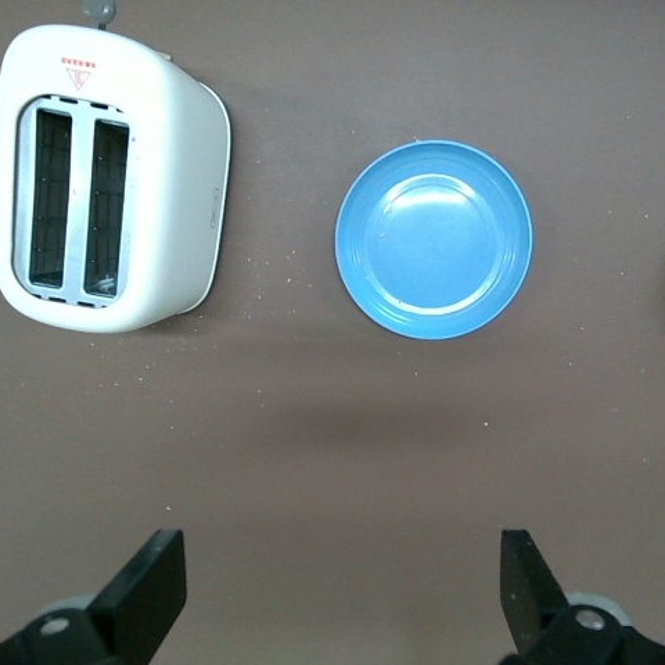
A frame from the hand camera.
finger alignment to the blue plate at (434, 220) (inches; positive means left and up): -3, +6
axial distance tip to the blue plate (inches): 16
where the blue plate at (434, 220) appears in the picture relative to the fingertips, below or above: above
